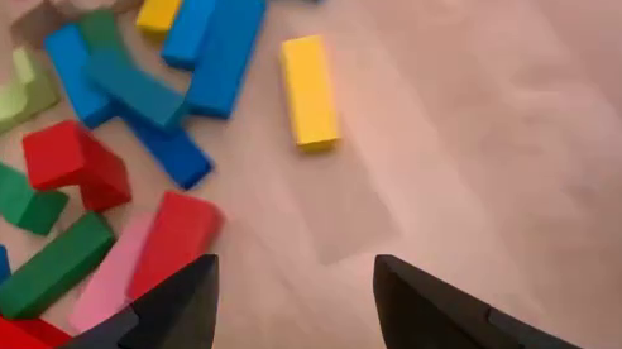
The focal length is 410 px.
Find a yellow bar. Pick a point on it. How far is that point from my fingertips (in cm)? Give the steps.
Where the fingertips would meet: pixel (297, 269), depth ≈ 10.9 cm
Yellow bar: pixel (309, 94), depth ≈ 24.6 cm
Forward = object depth - fingertip depth = 24.6 - 10.9 = 13.7 cm
Right of the fingertips ≈ 2.0 cm
Down from the fingertips ≈ -8.1 cm
Distance = √(forward² + right² + down²) = √(13.7² + 2.0² + (-8.1)²) = 16.0 cm
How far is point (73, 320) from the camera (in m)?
0.227
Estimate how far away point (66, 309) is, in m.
0.243
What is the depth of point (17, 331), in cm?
21.1
